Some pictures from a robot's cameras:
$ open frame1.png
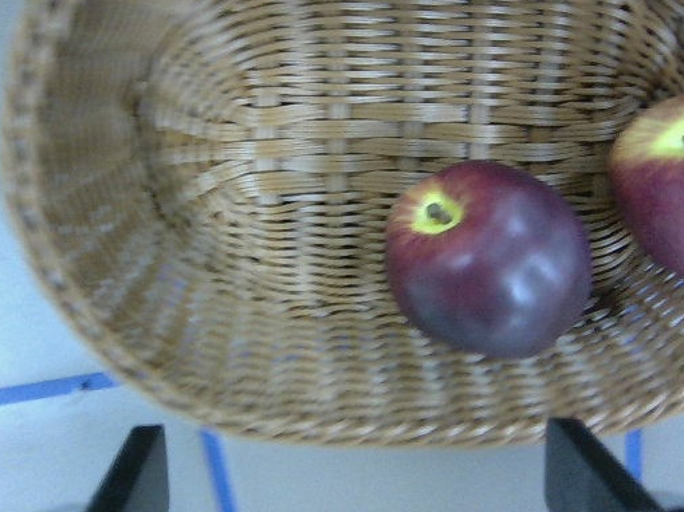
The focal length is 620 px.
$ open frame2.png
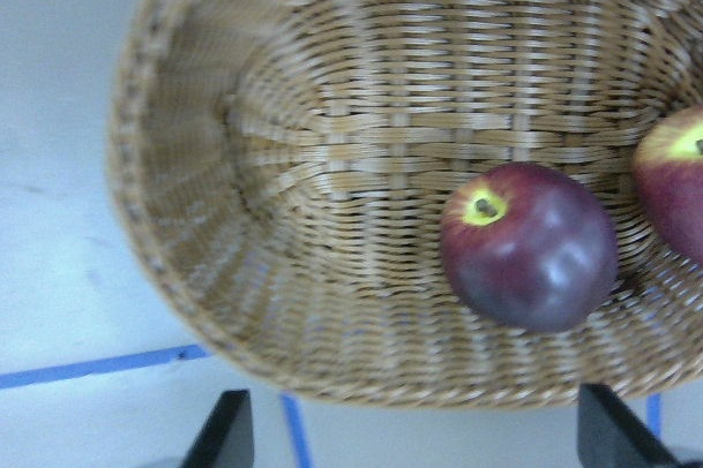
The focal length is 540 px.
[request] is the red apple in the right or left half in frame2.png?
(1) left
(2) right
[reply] (2)
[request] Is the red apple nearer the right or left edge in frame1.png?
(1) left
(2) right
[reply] (2)
